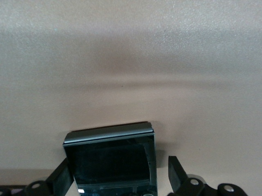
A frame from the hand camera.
### Tell me how far into the scene the small black folded phone at (111, 161) sits, measured from the camera.
5.2 inches

### Distance of the spot at (251, 87) from the lens?
5.2 inches

### Along the viewing direction, how far away is the spot at (145, 43)?
4.5 inches

### How far back from the lens is the spot at (23, 95)?
4.7 inches

### Can you tell me which is farther away, the spot at (244, 138) or the spot at (103, 136)?
The spot at (244, 138)

### Guess how far the spot at (116, 188) is from the lens.
5.6 inches

### How far would I have to move to get from the small black folded phone at (111, 161) to the spot at (103, 136) in a straight line?
0.9 inches

### Work out how far the spot at (116, 188) is from the spot at (244, 138).
5.1 inches

